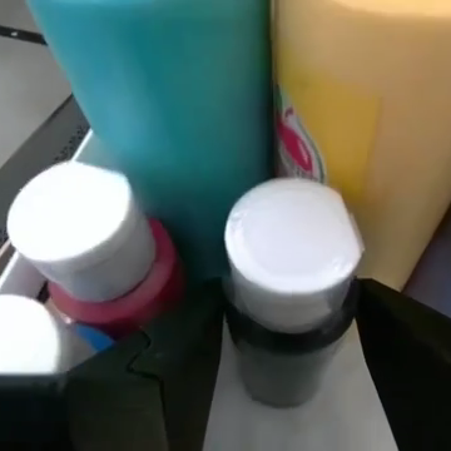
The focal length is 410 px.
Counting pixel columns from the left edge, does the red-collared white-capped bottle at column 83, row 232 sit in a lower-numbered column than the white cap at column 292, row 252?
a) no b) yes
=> b) yes
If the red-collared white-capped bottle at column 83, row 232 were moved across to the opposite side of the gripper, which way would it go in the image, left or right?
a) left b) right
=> b) right
